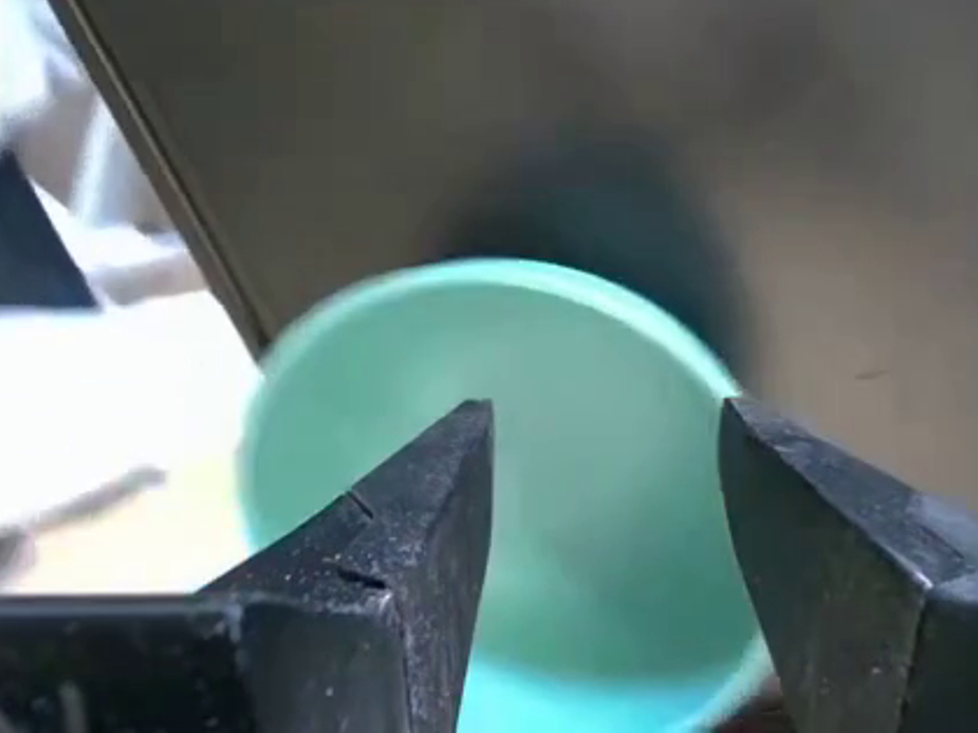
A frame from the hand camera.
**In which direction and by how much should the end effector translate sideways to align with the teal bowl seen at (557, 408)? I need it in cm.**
1.0 centimetres left

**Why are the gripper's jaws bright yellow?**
The jaws aren't yellow; they are black or dark grey.

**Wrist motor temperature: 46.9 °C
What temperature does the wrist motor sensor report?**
The wrist motor temperature is 46.9 °C.

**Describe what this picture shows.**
Two dark gripper jaws are held over a round, mint-green dish on a brownish surface, with a bright, blurry area at the left.

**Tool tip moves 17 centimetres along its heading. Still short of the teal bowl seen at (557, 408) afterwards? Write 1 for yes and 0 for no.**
0

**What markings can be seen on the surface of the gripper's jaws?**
Small pale specks and scuffs

